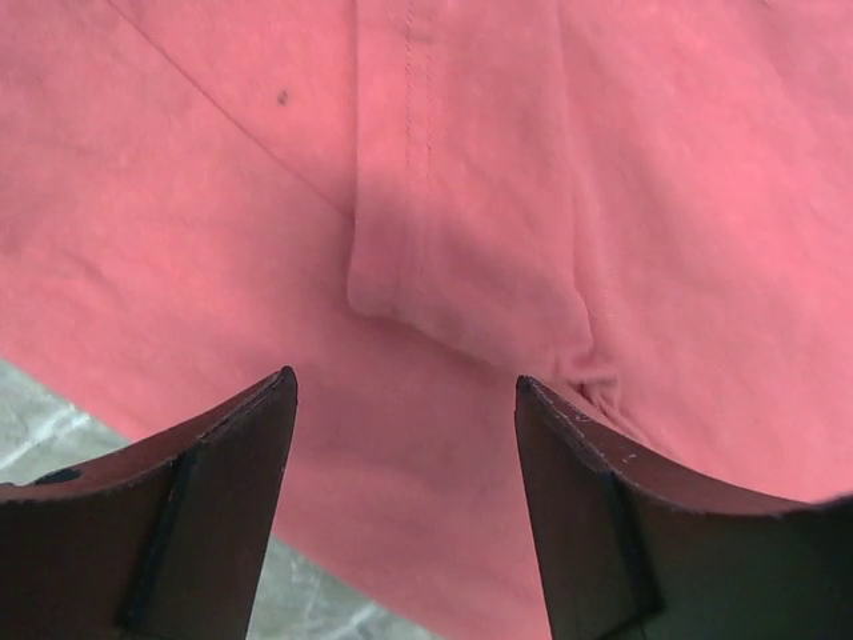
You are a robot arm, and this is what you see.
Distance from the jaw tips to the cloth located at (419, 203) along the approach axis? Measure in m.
Roughly 0.062 m.

